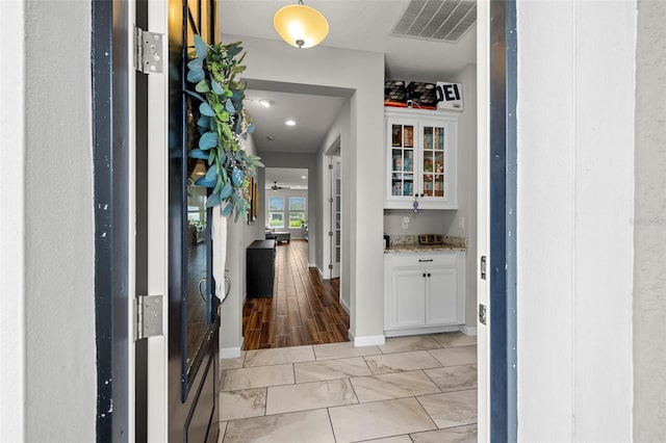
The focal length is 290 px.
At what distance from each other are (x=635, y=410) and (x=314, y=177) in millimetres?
6318

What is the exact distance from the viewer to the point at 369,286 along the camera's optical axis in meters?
2.78

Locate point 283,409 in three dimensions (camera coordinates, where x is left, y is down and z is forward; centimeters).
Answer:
(32, 120, 186)

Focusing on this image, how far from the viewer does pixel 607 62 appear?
643 millimetres

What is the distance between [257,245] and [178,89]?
4055 millimetres

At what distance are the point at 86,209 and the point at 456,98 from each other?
3.34m

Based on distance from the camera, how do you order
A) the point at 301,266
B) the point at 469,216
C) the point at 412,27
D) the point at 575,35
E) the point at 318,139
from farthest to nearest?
the point at 301,266
the point at 318,139
the point at 469,216
the point at 412,27
the point at 575,35

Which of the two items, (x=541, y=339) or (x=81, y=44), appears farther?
(x=541, y=339)

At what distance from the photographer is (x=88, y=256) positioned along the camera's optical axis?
558 mm

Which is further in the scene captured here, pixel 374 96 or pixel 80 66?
pixel 374 96

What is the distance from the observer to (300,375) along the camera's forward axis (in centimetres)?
224

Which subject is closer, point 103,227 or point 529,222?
point 103,227

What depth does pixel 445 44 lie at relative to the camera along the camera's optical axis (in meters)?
2.66

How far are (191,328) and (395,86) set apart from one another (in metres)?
2.95

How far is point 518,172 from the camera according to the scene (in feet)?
2.35

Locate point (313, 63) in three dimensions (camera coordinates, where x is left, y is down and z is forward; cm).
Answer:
(17, -143, 262)

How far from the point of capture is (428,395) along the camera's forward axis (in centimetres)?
200

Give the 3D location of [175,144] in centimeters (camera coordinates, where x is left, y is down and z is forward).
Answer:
(48, -24, 88)

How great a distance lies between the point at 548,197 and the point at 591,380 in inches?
16.6

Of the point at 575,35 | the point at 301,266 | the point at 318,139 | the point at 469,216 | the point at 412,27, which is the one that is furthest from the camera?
the point at 301,266

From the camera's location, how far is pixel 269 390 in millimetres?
2059

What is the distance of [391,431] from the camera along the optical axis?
1.67m

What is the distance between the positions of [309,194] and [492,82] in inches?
244
